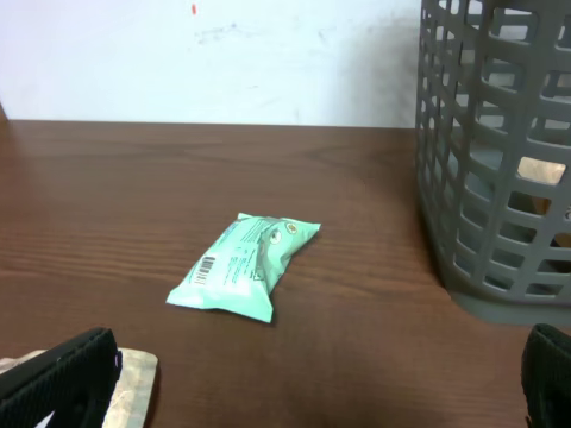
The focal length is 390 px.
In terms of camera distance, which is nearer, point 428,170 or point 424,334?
point 424,334

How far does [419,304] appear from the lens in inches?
12.28

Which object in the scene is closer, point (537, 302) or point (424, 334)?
point (537, 302)

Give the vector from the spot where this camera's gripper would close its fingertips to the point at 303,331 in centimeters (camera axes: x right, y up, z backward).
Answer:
(1.2, -5.6, -20.1)

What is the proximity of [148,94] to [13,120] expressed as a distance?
0.252 metres

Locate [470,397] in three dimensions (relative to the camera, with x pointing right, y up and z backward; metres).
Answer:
(0.122, -0.121, -0.247)

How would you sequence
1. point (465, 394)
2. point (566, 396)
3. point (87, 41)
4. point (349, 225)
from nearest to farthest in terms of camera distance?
1. point (566, 396)
2. point (465, 394)
3. point (349, 225)
4. point (87, 41)

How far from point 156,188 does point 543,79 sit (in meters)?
0.411

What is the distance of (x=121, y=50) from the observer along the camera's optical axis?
1.917ft

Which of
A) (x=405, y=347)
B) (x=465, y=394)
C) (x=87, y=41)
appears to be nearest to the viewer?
(x=465, y=394)

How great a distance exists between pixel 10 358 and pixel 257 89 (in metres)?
0.458

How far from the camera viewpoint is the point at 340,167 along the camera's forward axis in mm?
503

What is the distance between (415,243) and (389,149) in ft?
0.673

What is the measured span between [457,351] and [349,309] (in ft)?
0.279

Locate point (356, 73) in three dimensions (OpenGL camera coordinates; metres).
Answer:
(0.104, 0.206, -0.560)

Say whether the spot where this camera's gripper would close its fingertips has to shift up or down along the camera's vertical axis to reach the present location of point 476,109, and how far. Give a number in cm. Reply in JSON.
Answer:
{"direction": "up", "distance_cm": 9.2}

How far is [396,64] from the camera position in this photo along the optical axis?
54.6cm

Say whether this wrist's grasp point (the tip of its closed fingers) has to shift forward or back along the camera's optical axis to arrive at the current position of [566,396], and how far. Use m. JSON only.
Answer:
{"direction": "back", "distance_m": 0.031}

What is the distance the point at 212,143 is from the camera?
1.885 ft

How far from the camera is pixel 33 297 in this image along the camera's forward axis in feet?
1.101

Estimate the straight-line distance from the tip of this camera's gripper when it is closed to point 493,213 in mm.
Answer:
180

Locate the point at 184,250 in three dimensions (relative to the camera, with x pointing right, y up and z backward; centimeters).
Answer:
(-9.7, -3.5, -37.9)

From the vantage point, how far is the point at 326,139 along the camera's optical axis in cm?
57.1

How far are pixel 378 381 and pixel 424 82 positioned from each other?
10.41 inches

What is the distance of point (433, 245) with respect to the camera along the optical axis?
343mm

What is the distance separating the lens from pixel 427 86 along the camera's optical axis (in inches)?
13.17

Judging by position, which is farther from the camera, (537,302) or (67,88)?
(67,88)
